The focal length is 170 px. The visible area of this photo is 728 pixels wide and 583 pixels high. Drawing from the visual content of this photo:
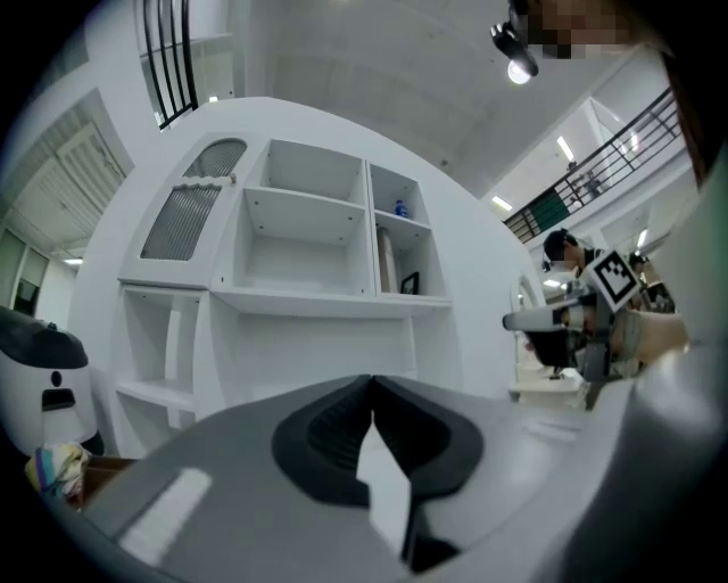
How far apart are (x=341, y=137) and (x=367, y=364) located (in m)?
1.683

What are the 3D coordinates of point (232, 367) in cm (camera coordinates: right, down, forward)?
(-41.1, 23.9, 42.4)

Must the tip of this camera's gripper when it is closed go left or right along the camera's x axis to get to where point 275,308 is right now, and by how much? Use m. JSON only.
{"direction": "left", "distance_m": 0.279}

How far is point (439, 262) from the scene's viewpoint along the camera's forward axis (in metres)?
0.615

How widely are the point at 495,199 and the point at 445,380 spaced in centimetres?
556.5

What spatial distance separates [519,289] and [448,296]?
1.186m

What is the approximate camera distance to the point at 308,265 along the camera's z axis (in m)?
0.682

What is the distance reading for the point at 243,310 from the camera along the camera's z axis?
49.4 cm

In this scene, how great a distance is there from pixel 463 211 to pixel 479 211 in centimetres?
35.3

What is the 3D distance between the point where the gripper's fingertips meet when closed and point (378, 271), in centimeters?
40.0

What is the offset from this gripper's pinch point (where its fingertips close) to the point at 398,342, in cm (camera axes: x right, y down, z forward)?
(13.6, 17.8, 61.8)

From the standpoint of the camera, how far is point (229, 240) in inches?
15.29

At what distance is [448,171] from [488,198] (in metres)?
1.474

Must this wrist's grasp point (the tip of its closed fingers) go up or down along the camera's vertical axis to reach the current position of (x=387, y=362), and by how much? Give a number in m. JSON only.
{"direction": "down", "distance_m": 0.251}

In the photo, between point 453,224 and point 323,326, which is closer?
point 323,326

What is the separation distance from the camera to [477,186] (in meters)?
3.868

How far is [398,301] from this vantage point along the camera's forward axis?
491mm

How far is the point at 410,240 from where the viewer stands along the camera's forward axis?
0.741 metres

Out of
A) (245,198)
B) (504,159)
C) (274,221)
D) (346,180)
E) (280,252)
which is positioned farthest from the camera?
(504,159)

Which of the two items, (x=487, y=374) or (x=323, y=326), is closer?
(x=323, y=326)

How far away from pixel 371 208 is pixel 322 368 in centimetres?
59.9

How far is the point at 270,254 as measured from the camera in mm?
632

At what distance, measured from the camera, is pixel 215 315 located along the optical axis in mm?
336

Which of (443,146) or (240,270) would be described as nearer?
(240,270)

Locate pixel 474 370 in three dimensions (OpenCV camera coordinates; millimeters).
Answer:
(598, 445, 799)

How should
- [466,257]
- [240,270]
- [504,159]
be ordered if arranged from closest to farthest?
[240,270] → [466,257] → [504,159]

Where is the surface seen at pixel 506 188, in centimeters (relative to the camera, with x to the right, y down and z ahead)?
(393.9, -284.0, 358.5)
